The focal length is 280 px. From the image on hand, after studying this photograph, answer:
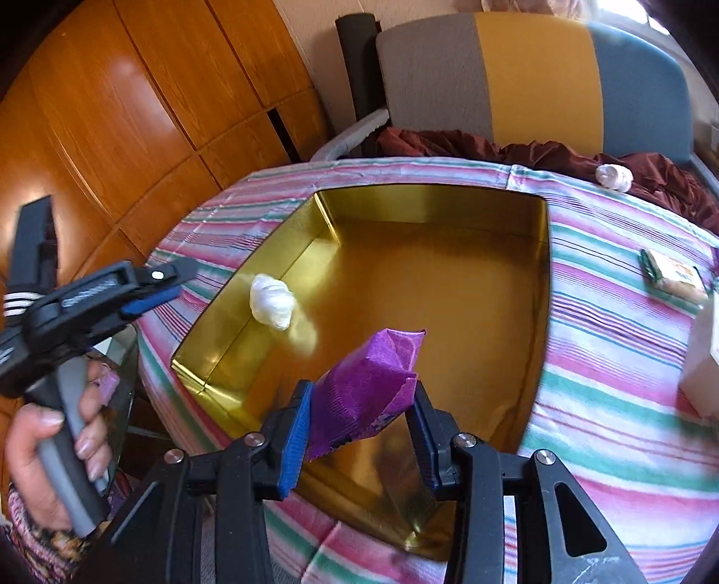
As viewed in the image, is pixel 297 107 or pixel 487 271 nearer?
pixel 487 271

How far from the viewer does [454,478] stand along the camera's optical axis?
0.064m

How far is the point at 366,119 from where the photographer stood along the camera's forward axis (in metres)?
0.780

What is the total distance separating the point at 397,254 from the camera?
0.910ft

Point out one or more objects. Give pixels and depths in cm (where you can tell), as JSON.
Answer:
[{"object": "dark red cloth", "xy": [517, 151], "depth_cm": 34.3}, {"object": "white box", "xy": [703, 360]}, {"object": "purple packet", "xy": [364, 387], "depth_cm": 9.8}, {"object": "small flat packet", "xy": [672, 274]}, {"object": "gold tin tray", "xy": [450, 288], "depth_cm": 23.0}, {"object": "striped tablecloth", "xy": [607, 360]}]

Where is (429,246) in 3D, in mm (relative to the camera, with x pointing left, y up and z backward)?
(-73, 70, -269)

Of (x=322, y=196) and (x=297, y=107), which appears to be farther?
(x=297, y=107)

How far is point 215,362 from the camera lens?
0.863 ft

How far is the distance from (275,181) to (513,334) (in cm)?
60.6

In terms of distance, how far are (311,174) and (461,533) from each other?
60.2 cm

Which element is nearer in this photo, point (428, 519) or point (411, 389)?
point (411, 389)

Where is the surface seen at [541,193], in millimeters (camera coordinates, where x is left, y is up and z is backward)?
(-239, 158, -277)

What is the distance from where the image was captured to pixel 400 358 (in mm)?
107

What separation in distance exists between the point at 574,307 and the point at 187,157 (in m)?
1.086

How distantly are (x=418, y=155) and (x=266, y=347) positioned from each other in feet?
1.472

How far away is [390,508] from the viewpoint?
0.140 meters

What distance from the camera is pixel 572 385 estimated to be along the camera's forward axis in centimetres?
14.3

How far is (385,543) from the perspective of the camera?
4.96 inches
